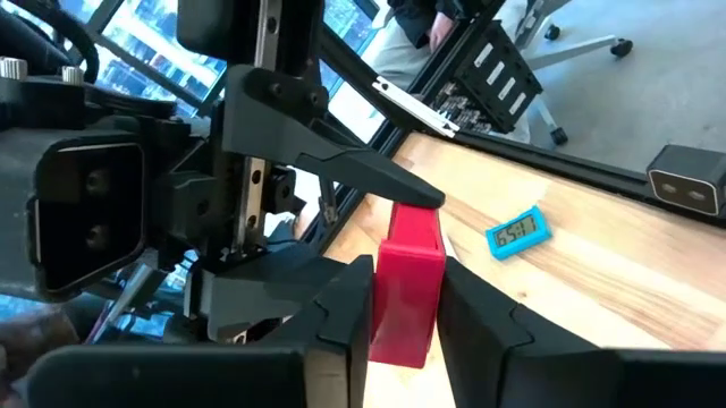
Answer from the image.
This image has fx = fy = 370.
| camera depth of the spot at x=277, y=194 | 18 centimetres. |
| the spot at x=65, y=370 to the spot at x=424, y=289 straight line | 7 centimetres. |
| the spot at x=424, y=289 camera distance | 9 centimetres. |
| the spot at x=471, y=132 range from camera | 53 centimetres. |
| depth to the spot at x=646, y=129 | 116 centimetres. |
